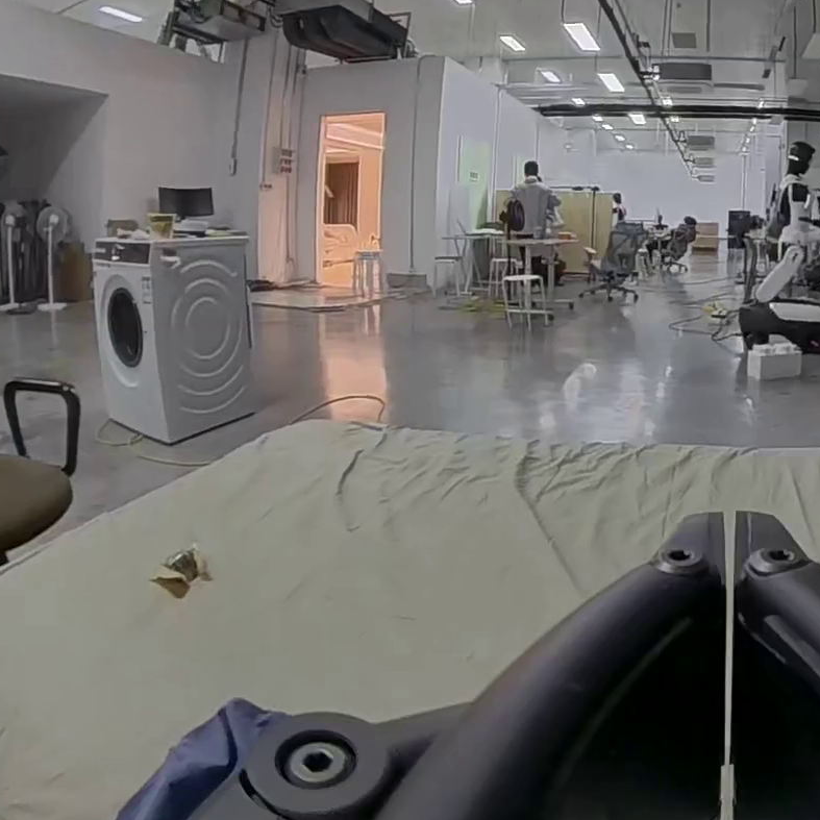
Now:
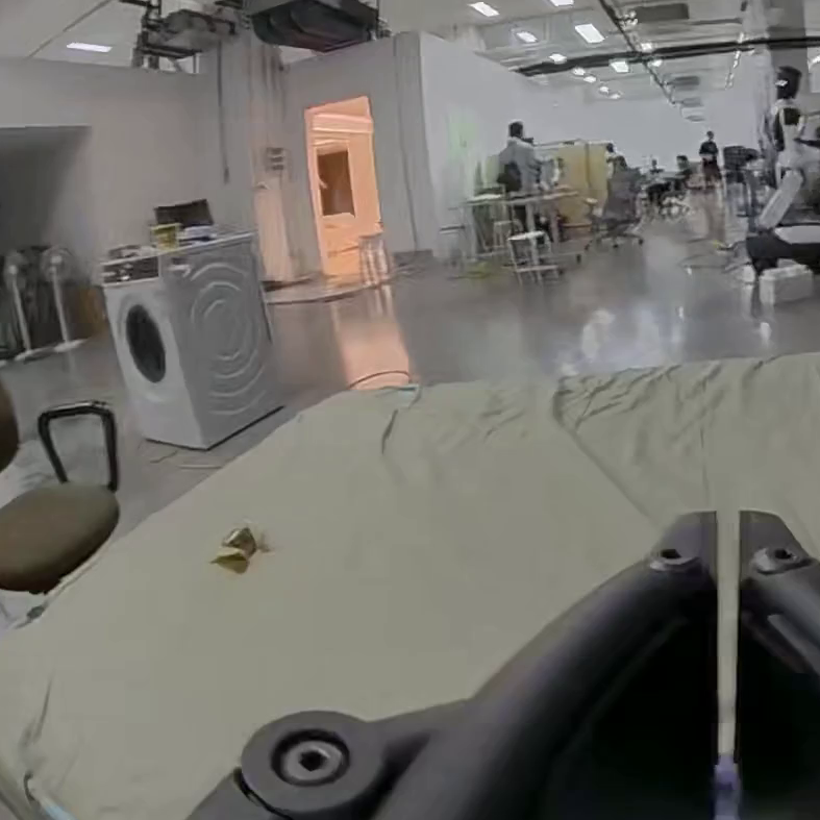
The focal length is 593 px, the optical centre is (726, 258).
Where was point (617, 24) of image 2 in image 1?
[640, 76]
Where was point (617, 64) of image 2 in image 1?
[635, 115]
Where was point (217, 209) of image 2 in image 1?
[220, 200]
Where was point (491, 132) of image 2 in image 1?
[502, 168]
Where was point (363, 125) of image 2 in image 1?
[376, 140]
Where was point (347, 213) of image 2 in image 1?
[349, 225]
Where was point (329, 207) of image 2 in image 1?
[332, 216]
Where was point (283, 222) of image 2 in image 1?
[284, 224]
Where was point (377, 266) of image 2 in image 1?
[370, 284]
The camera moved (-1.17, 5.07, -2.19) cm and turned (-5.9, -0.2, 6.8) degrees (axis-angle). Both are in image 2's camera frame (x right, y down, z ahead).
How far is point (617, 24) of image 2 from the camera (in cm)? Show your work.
Same point in image 1: (640, 76)
Lens distortion: too large to triangulate
Depth ≈ 743.0 cm
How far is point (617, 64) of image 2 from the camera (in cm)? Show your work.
Same point in image 1: (635, 115)
Lens distortion: too large to triangulate
Depth ≈ 742.4 cm
